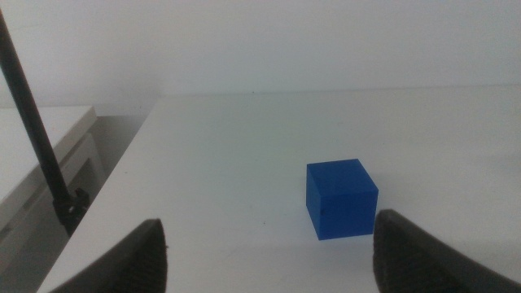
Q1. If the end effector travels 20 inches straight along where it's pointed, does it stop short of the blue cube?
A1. nope

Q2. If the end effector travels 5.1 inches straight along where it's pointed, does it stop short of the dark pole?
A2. yep

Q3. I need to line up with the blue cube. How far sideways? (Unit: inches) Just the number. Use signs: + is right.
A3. +2.5

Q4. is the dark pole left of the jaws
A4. yep

